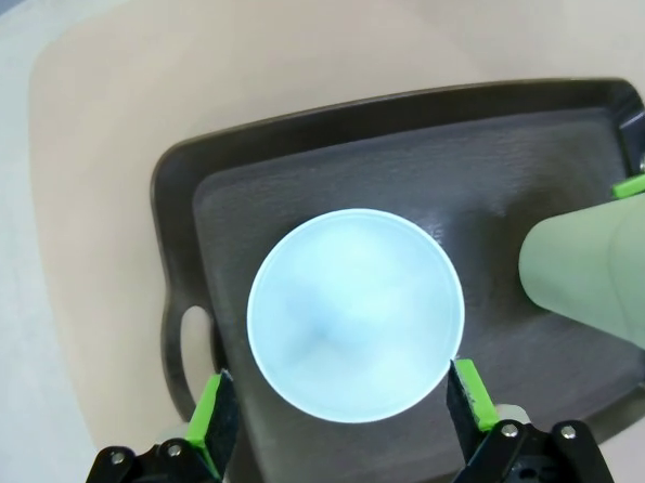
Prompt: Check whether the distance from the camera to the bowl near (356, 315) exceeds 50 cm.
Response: no

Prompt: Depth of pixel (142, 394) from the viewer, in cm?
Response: 23.1

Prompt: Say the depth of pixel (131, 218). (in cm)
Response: 23.3

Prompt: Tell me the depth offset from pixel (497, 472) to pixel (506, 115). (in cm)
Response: 18.7

